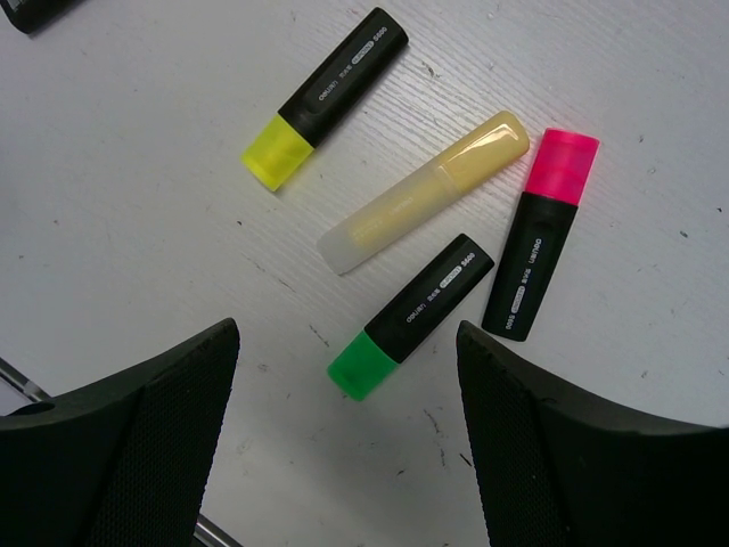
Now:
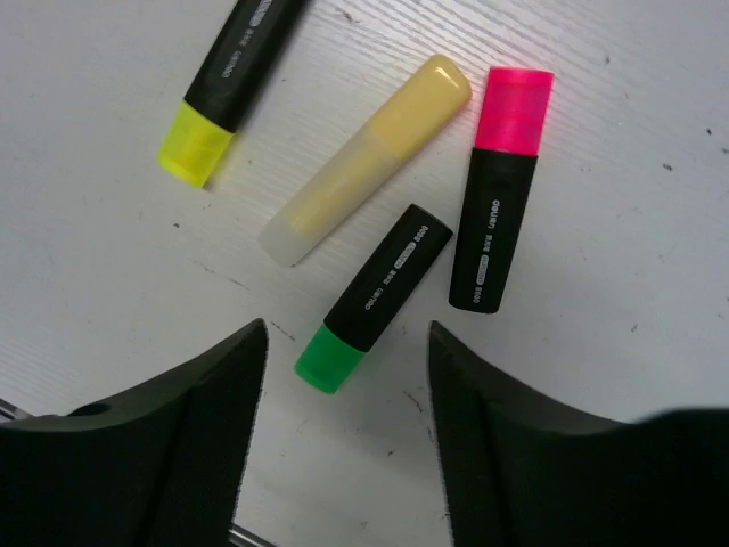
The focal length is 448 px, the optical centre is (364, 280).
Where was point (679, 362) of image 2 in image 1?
[682, 412]
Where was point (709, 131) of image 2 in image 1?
[719, 209]
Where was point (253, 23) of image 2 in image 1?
[353, 61]
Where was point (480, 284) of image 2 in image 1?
[513, 312]
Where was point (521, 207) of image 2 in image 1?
[558, 249]
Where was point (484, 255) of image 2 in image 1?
[521, 286]
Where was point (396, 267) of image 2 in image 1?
[441, 286]
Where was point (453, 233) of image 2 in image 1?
[495, 264]
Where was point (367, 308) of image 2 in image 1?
[408, 320]
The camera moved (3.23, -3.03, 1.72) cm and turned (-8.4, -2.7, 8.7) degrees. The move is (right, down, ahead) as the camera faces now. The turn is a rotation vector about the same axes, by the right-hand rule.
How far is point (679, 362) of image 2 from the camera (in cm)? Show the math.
Match in image 1: (682, 412)
Lens distortion: small
Corrected for the turn = (682, 412) rotated by (8.4, 2.7, -8.7) degrees = (718, 296)
Disparity in y = 296 - 362 = -66 px
Pixels from centre = 296 - 280 = 16 px
Depth = (focal length × move down - pixels from centre × move ahead) / disparity = (448 × (-3.03) - 16 × 1.72) / (-66) = (-1357.44 - 27.52) / (-66) = -1384.96 / (-66) = 21.0 cm
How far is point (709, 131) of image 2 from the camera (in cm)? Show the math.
Match in image 1: (719, 209)
Lens distortion: small
Corrected for the turn = (719, 209) rotated by (8.4, 2.7, -8.7) degrees = (751, 75)
Disparity in y = 75 - 131 = -56 px
Pixels from centre = 75 - 280 = -205 px
Depth = (focal length × move down - pixels from centre × move ahead) / disparity = (448 × (-3.03) - (-205) × 1.72) / (-56) = (-1357.44 - (-352.6)) / (-56) = -1004.84 / (-56) = 17.9 cm
